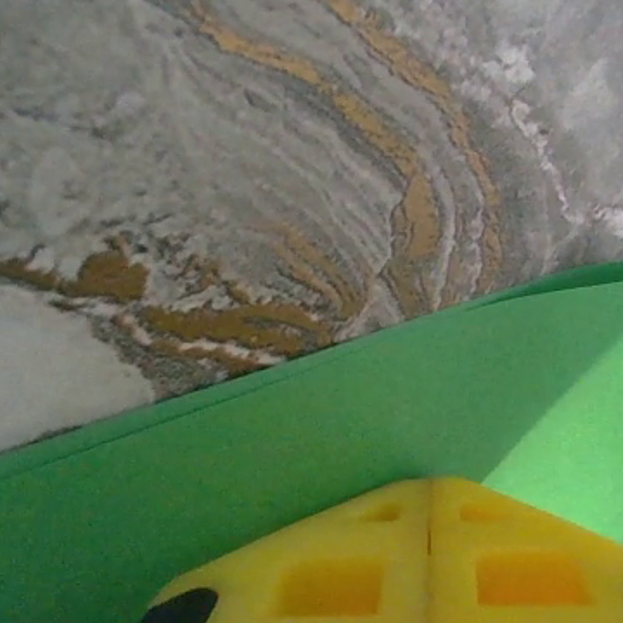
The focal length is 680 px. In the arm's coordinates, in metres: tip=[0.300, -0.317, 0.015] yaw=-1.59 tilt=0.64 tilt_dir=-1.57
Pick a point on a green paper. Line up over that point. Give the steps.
Green paper: at (18, 563)
Spot straight below the gripper: (418, 511)
Offset right in the image ≈ -0.045 m
Offset up in the image ≈ 0.021 m, ignoring height (the point only appears below the landing spot because of the viewpoint)
Image right, in the arm's axes = (cos(yaw), sin(yaw)) = (cos(-1.59), sin(-1.59)) = (-0.019, -1.000)
Image up, in the arm's axes = (-sin(yaw), cos(yaw)) = (1.000, -0.019)
Move = offset right * image right + offset up * image up = -0.045 * (-0.019, -1.000) + 0.021 * (1.000, -0.019) = (0.022, 0.045) m
New position = tip + move = (0.300, -0.317) + (0.022, 0.045) = (0.322, -0.272) m
Length of the move = sqrt(0.022^2 + 0.045^2) = 0.050 m
Lined up before moving (within 0.02 m)? 0.050 >= 0.02, so no
